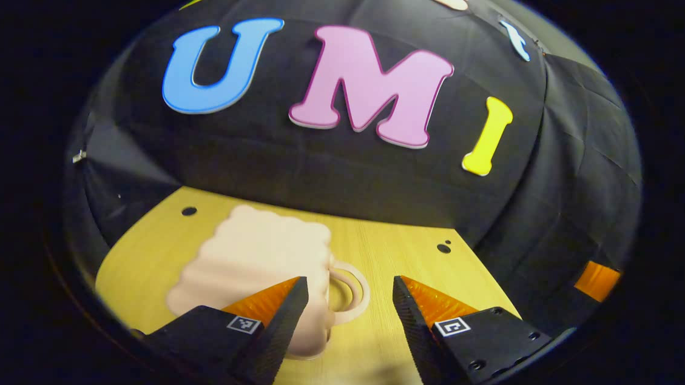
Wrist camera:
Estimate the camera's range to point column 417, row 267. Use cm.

49.1

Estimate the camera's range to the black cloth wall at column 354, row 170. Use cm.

53.3

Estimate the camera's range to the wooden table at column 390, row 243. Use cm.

57.0

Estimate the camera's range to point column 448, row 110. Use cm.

42.9

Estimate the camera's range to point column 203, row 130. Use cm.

41.0

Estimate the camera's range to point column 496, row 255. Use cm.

67.0

